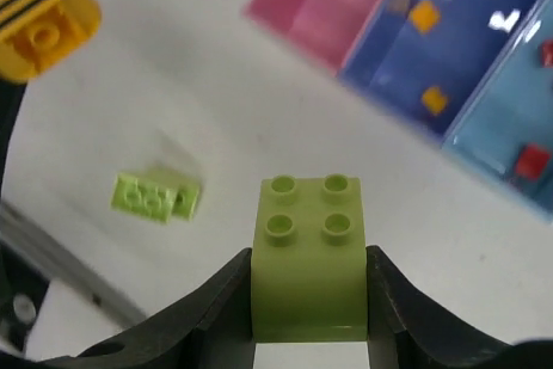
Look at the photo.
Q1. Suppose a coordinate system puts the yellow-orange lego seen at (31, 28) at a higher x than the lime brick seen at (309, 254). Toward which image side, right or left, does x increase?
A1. left

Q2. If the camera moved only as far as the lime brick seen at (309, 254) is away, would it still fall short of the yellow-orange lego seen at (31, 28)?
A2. yes

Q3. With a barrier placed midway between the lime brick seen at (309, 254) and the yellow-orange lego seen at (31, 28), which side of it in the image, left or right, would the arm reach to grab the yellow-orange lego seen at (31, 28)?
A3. left

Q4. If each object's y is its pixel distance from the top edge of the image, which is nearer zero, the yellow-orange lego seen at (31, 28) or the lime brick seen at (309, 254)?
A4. the yellow-orange lego

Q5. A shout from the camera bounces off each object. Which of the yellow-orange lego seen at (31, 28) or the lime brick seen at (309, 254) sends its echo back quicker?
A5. the lime brick

